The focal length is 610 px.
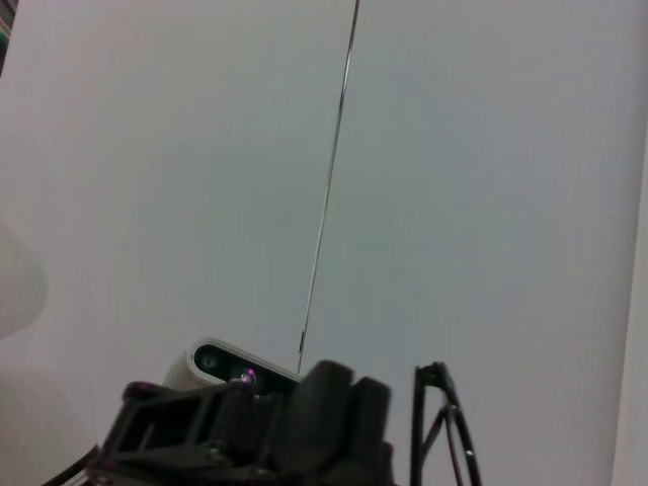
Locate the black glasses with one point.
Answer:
(418, 430)

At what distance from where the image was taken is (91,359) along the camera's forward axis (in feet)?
2.139

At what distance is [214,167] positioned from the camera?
0.686 m

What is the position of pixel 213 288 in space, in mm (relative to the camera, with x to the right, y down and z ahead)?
(-130, 48, 675)

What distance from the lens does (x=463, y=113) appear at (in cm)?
69.6

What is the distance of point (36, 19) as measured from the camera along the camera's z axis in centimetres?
69.6

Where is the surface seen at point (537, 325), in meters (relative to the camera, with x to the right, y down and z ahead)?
(0.226, 0.089, 0.677)

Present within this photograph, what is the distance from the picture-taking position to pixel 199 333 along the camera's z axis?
65.9 cm

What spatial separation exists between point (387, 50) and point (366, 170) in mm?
138

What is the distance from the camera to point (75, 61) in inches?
27.30

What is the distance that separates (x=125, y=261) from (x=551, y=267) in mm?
469

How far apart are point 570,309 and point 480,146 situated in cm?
20.6

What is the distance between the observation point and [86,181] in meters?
0.681

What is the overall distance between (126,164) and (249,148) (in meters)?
0.137

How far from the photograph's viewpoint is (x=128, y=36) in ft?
2.282
